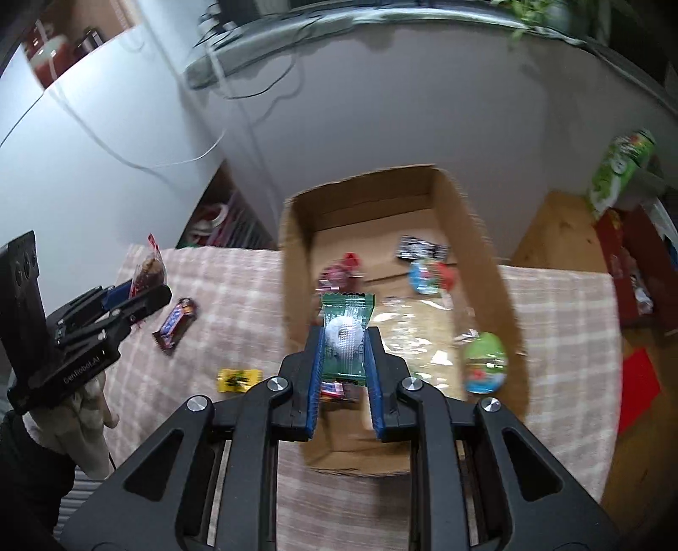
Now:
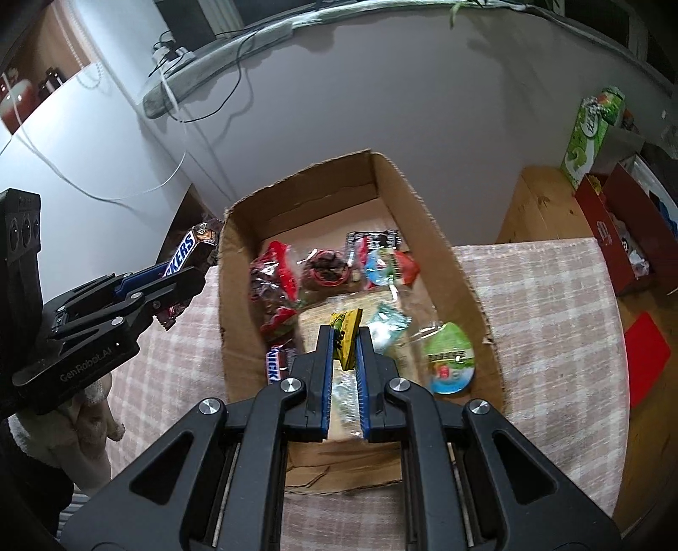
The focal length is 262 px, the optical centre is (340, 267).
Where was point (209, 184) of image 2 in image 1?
[243, 162]
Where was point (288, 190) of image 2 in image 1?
[350, 189]
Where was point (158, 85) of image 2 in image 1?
[204, 57]
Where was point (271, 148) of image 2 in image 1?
[313, 137]
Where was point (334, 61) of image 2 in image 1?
[390, 63]
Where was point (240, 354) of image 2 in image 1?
[296, 343]
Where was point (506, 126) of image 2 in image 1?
[541, 150]
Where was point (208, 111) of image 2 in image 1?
[255, 90]
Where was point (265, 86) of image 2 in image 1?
[317, 75]
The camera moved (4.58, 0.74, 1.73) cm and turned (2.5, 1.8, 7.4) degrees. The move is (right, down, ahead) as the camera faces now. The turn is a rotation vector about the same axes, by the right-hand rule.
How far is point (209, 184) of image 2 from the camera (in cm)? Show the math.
Match in image 1: (243, 162)
Lens distortion: too large to triangulate
Depth by eye: about 69.5 cm
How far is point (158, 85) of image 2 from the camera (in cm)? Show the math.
Match in image 1: (204, 57)
Lens distortion: too large to triangulate
Depth by eye: about 39.1 cm
